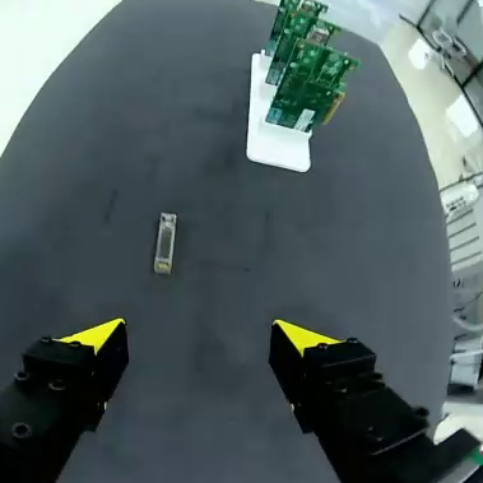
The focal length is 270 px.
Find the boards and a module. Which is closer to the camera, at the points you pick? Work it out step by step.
Boards: pixel (306, 68), depth ≈ 20.6 cm
Module: pixel (165, 244), depth ≈ 25.9 cm
Depths: 20.6 < 25.9
Answer: boards
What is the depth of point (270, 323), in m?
0.245
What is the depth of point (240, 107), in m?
0.341
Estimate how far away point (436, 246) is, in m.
0.301
